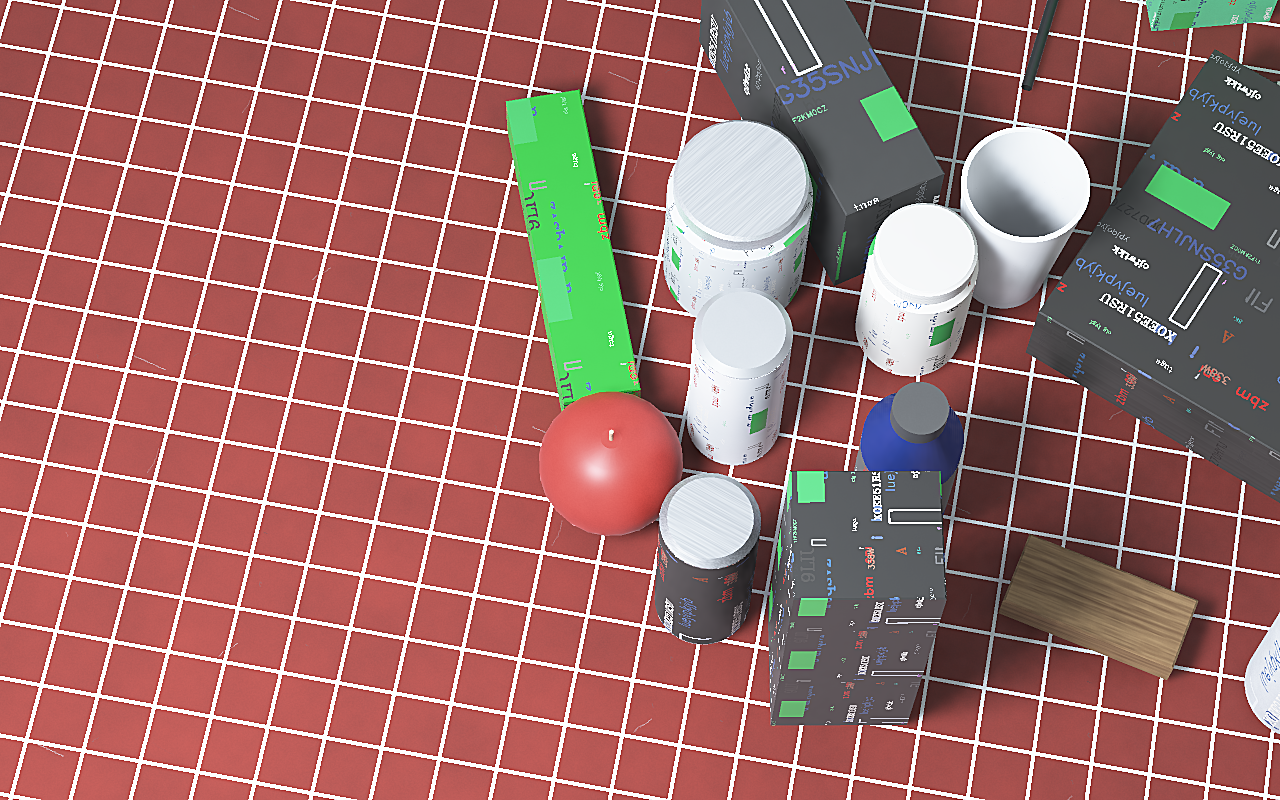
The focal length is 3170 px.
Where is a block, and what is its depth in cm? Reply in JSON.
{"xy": [1098, 607], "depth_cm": 174.4}
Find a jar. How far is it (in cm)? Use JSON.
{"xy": [917, 289], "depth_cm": 171.6}
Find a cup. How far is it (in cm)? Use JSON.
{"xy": [1024, 203], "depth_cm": 181.9}
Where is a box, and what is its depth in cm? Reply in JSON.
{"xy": [855, 596], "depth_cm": 154.2}
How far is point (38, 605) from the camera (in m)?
1.759
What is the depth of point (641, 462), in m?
1.722
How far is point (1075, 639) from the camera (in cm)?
175.2
